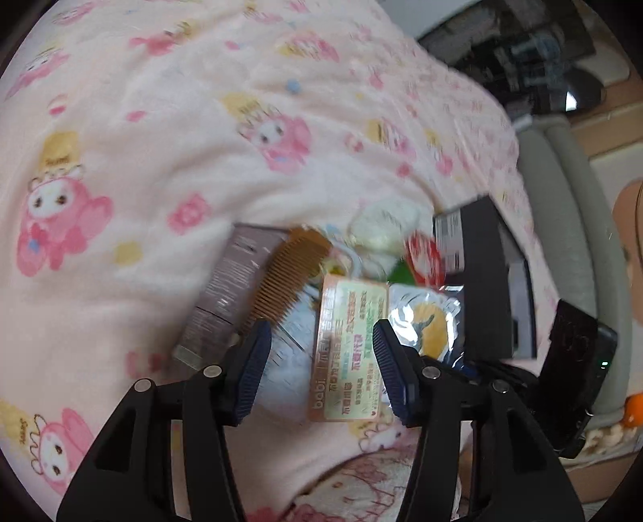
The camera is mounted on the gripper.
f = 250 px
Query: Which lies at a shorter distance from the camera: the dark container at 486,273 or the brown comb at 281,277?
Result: The brown comb
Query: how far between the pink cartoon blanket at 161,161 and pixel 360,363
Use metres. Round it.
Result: About 0.21 metres
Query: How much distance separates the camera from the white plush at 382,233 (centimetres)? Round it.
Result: About 23 centimetres
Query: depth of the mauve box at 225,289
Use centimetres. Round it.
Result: About 15 centimetres
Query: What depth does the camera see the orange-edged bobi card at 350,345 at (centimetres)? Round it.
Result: About 18 centimetres
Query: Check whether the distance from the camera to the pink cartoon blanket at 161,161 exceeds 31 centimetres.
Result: No
